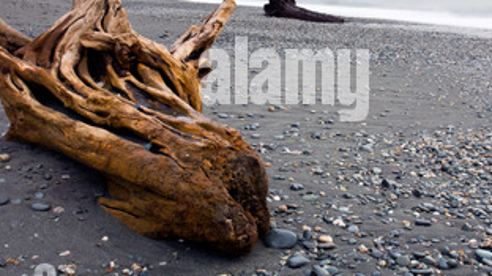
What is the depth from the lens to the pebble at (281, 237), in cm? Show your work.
Edge pixels: (265, 236), (298, 242)
Real size across the line of sight ≈ 31.4 cm
Apparent size = √((298 - 265)² + (242 - 236)²) = 34 px
Focal length ≈ 480 px
Distance = focal length × real size / apparent size = 480 × 31.4 / 34 = 443.3 cm
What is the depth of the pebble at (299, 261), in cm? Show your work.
Edge pixels: (287, 265), (308, 258)
Real size across the line of sight ≈ 19.2 cm
Apparent size = √((308 - 287)² + (265 - 258)²) = 22 px
Distance = focal length × real size / apparent size = 480 × 19.2 / 22 = 418.9 cm
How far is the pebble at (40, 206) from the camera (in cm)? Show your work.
Edge pixels: (30, 206), (51, 206)
Real size across the line of sight ≈ 19.3 cm
Apparent size = 51 - 30 = 21 px
Distance = focal length × real size / apparent size = 480 × 19.3 / 21 = 441.1 cm
